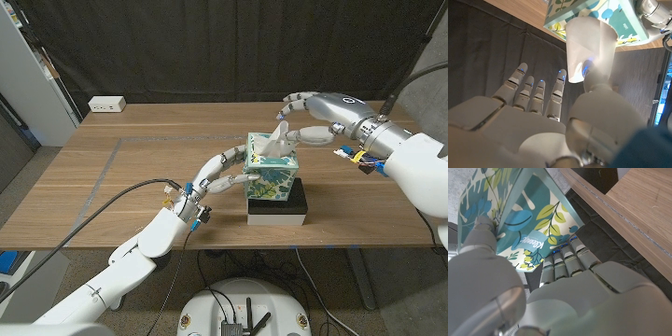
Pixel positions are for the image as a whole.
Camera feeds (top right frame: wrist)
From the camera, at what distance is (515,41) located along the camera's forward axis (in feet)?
2.122

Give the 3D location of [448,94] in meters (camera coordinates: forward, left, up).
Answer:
(0.466, 0.550, -0.046)

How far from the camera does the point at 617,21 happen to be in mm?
126

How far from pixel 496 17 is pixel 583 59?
0.675 m

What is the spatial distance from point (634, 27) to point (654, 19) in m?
0.064

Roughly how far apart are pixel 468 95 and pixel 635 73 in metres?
2.131

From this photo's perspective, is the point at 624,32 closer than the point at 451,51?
Yes

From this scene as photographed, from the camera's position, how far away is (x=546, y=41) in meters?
0.788

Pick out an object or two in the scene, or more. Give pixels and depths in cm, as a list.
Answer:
- tissue (592, 44): 11.4 cm

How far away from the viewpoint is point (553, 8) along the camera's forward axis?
13.7cm

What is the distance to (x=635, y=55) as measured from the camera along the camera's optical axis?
180.4cm

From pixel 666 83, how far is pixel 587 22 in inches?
93.86

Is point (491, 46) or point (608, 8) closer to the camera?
point (608, 8)

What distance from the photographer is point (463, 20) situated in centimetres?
48.4

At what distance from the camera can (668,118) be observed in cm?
167.6

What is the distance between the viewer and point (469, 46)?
505 millimetres

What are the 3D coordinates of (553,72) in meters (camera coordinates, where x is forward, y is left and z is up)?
(0.858, 0.056, 0.085)

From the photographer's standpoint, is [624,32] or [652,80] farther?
[652,80]
